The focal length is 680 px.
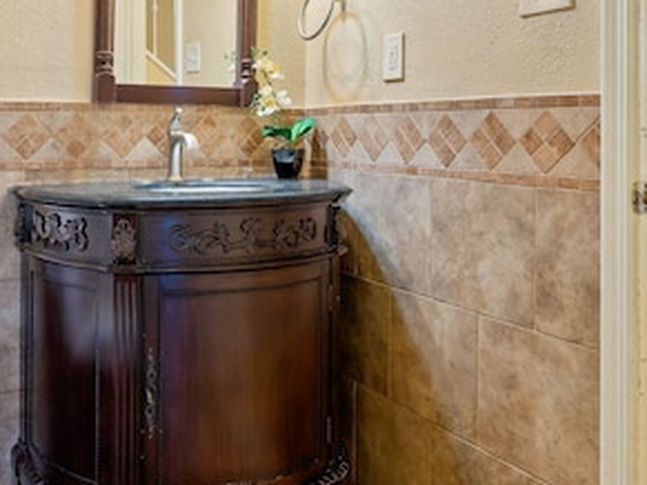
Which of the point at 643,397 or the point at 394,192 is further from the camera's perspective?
the point at 394,192

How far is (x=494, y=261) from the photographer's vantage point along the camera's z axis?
1646mm

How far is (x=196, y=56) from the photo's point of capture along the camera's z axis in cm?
204

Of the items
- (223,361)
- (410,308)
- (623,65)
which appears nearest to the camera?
(623,65)

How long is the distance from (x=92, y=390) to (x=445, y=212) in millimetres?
954

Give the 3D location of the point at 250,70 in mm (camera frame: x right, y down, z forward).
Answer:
(-240, -555, 2116)

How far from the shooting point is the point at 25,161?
178cm

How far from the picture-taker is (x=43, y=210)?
62.7 inches

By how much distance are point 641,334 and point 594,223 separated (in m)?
0.22

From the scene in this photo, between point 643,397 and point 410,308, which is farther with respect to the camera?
point 410,308

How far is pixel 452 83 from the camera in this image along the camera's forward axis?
5.63 ft

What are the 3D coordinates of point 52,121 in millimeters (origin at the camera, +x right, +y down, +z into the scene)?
(-778, -344, 1810)

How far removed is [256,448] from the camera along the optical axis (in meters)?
1.65

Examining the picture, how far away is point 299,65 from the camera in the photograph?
2.24 m

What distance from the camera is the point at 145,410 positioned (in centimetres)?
153

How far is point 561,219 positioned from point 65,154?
128 centimetres

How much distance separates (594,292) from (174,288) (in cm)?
86

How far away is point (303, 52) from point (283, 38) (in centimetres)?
8

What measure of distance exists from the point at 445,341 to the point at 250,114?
91 centimetres

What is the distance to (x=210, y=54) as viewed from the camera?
81.2 inches

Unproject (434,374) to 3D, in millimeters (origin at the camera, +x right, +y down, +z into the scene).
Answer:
(262, 324, 1829)

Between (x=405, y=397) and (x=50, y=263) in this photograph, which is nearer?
(x=50, y=263)

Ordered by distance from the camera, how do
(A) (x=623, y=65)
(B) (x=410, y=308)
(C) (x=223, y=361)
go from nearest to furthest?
1. (A) (x=623, y=65)
2. (C) (x=223, y=361)
3. (B) (x=410, y=308)
